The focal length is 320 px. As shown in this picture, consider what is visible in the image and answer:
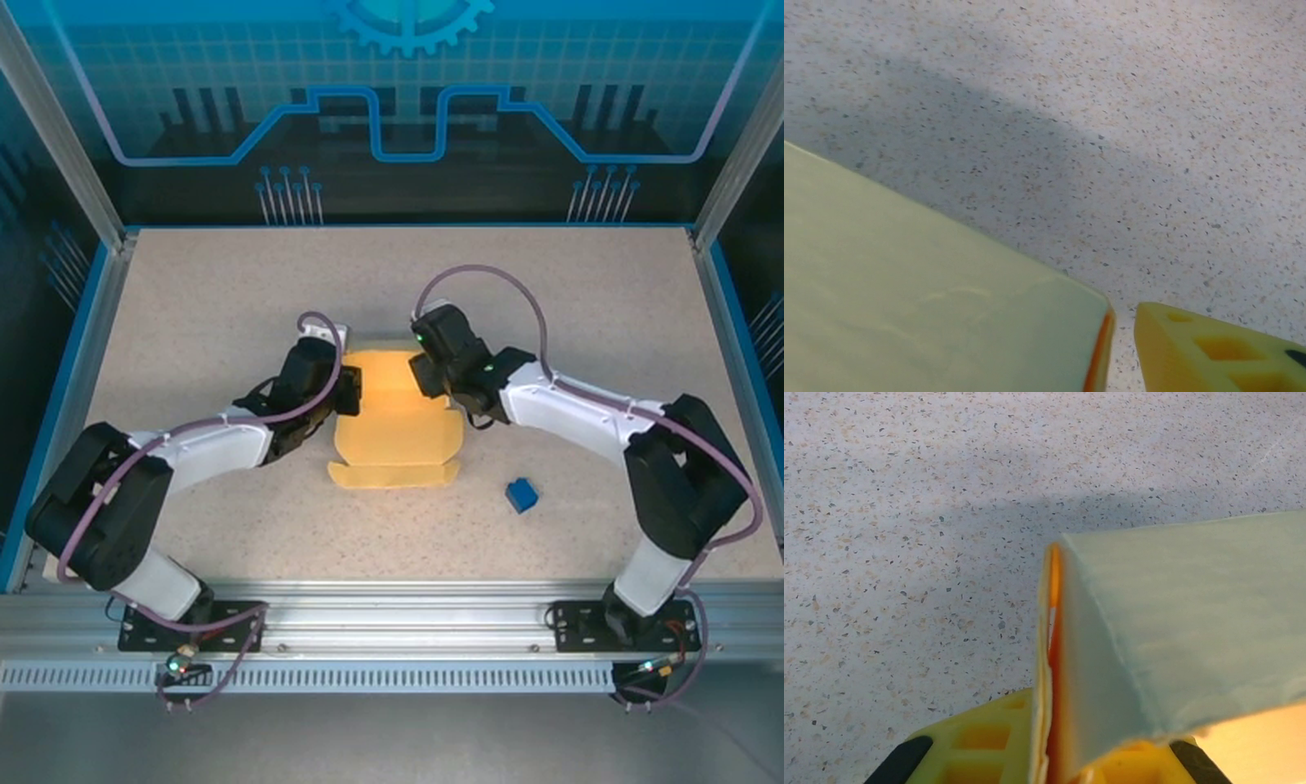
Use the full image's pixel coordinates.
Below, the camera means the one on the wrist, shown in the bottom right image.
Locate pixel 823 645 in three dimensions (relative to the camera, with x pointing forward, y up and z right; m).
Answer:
(0.167, -0.031, -0.117)

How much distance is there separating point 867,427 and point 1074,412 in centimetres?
17.3

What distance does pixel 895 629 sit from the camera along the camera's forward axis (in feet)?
0.583

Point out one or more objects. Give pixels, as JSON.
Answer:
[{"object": "paper box", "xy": [1192, 629]}]

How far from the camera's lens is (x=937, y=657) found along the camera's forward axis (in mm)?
176

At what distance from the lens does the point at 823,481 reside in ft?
0.679

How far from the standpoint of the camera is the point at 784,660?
0.160 meters

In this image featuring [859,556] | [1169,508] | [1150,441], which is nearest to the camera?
[859,556]

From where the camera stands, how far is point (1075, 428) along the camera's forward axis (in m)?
0.278

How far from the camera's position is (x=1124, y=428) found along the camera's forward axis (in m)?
0.292

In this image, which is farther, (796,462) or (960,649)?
(796,462)

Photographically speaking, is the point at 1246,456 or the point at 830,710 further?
the point at 1246,456

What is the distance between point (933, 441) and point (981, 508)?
2.81 inches

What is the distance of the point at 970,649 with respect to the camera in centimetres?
18.1

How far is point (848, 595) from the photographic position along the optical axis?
18.0 cm

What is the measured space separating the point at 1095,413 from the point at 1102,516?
0.388 feet

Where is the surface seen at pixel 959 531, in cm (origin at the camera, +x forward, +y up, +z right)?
(21.1, 3.7, -5.7)

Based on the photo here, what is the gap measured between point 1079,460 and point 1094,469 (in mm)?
15
